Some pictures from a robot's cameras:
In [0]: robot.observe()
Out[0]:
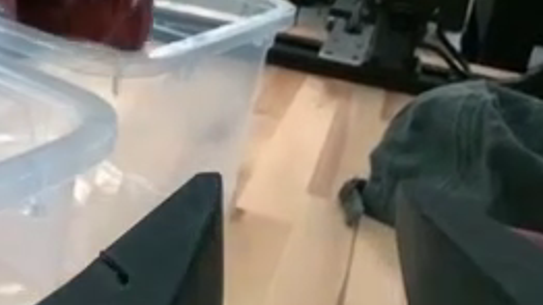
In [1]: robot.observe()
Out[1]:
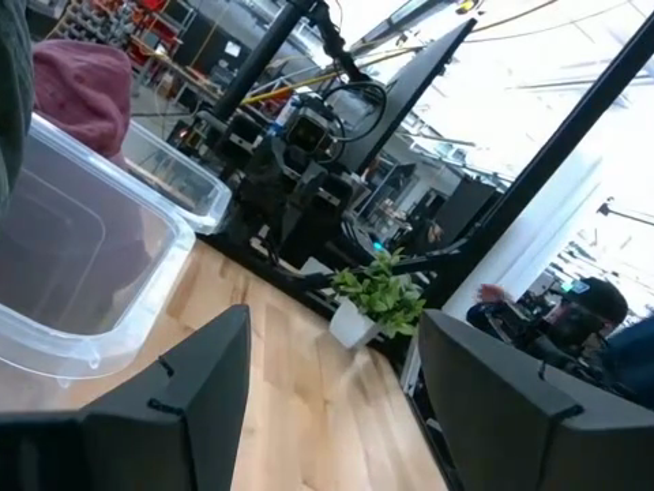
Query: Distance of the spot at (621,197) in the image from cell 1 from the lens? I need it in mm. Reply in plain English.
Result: Roughly 3451 millimetres from the viewpoint.
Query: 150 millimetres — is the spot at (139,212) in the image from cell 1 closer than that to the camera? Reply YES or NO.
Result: NO
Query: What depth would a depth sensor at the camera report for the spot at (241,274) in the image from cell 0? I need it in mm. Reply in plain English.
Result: It's 405 millimetres away.
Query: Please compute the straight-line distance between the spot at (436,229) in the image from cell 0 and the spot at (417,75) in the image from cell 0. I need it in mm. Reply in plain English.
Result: Around 663 millimetres, point to point.
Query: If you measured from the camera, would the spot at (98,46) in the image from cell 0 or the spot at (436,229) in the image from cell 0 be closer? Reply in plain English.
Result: The spot at (436,229) in the image from cell 0, it seems.
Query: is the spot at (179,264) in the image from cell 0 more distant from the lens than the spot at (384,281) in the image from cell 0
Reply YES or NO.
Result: NO
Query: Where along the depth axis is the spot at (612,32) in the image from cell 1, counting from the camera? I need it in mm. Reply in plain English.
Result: 3663 millimetres from the camera.
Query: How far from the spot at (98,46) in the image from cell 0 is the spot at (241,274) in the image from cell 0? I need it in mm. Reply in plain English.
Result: That's roughly 177 millimetres.
